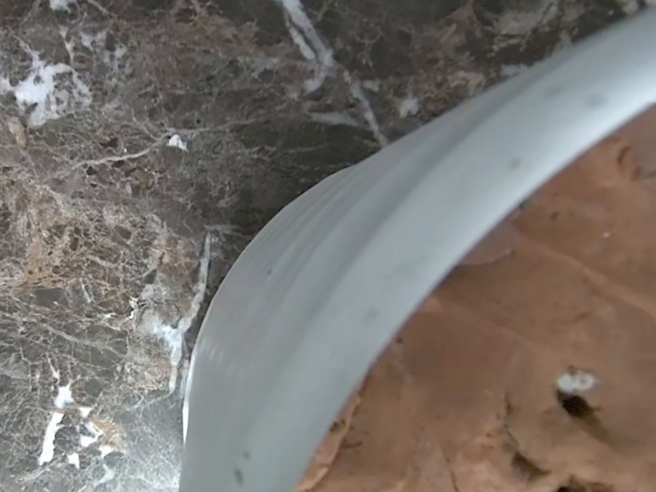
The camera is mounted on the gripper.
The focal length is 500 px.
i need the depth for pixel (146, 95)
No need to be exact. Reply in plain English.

Depth: 22 centimetres.

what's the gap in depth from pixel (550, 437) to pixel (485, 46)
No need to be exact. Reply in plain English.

Roughly 14 centimetres.

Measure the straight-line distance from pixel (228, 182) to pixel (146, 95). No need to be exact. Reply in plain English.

approx 5 centimetres

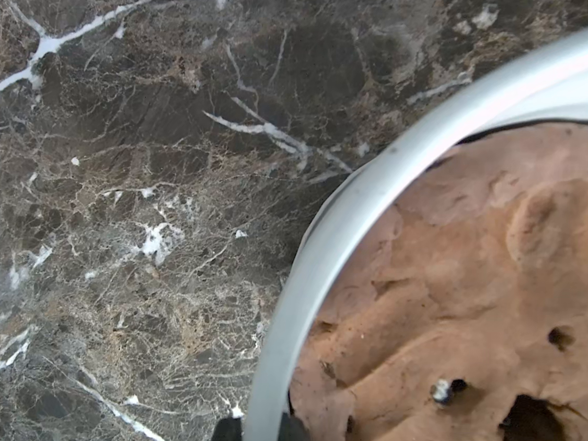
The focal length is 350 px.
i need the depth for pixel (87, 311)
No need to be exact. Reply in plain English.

Depth: 25 centimetres.

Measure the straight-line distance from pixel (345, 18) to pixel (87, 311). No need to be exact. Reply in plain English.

approx 27 centimetres

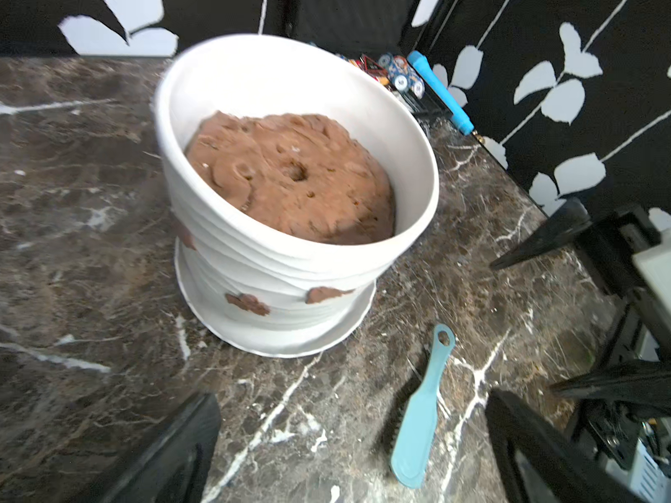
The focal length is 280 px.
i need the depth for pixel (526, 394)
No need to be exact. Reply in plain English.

Depth: 35 centimetres.

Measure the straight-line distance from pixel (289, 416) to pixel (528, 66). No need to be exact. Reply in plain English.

approx 77 centimetres

